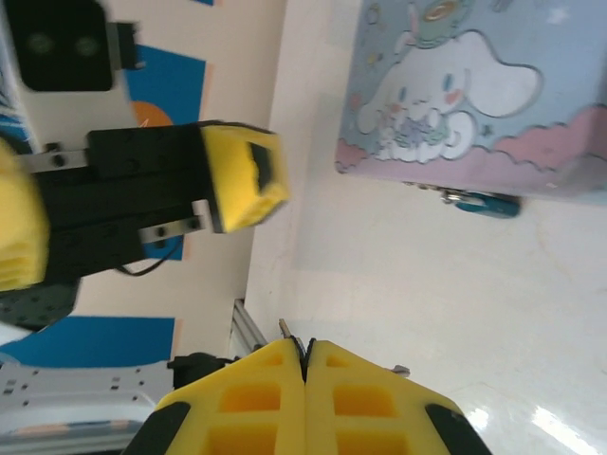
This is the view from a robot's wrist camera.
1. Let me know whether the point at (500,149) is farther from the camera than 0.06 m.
yes
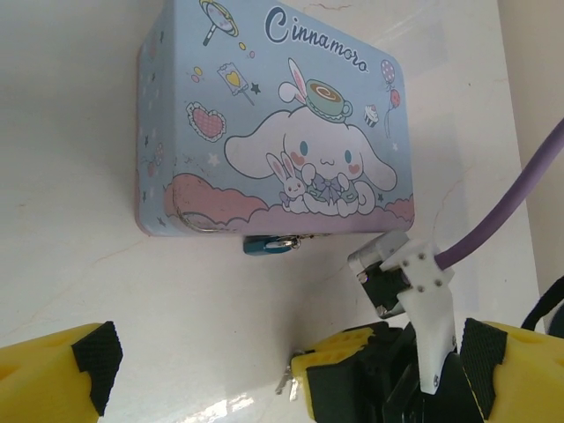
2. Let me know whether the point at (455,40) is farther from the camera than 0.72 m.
no
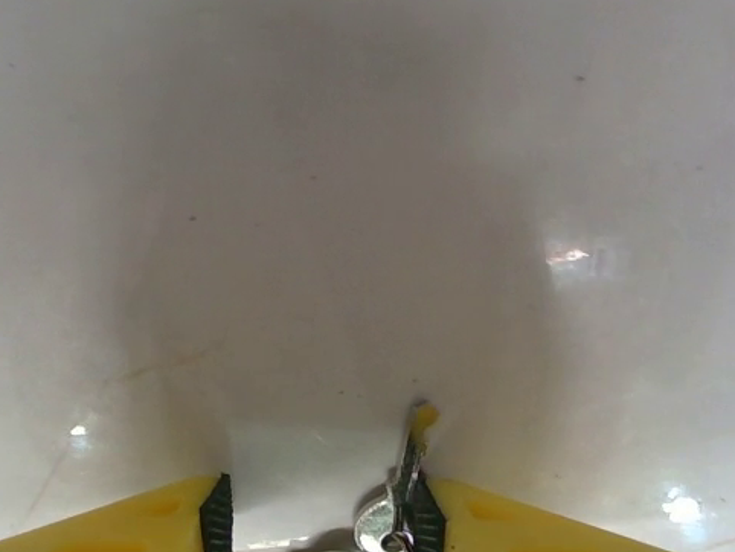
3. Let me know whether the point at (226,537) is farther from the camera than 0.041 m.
yes
